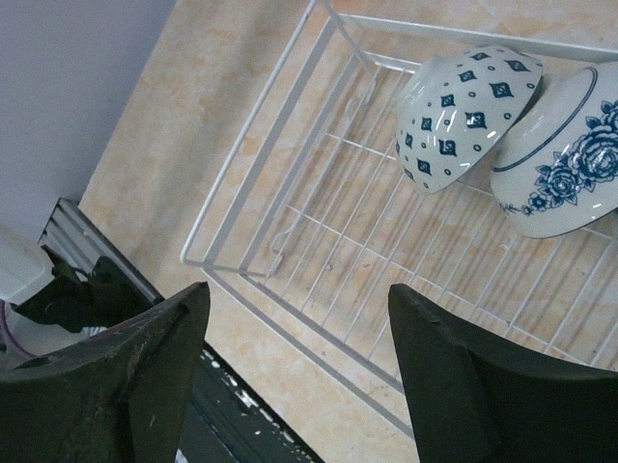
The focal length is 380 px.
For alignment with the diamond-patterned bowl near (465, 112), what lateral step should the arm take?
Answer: Measured sideways from the fingers, the position of the diamond-patterned bowl near (465, 112) is 9.8 cm right.
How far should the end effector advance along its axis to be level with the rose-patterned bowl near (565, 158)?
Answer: Depth-wise, along the approach, the rose-patterned bowl near (565, 158) lies in front of the fingers by 7.6 cm.
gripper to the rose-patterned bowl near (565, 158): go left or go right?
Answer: To reach the rose-patterned bowl near (565, 158), the hand has to go right.
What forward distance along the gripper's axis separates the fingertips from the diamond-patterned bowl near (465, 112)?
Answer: For the fingertips to be even with the diamond-patterned bowl near (465, 112), the arm must advance 12.2 cm.
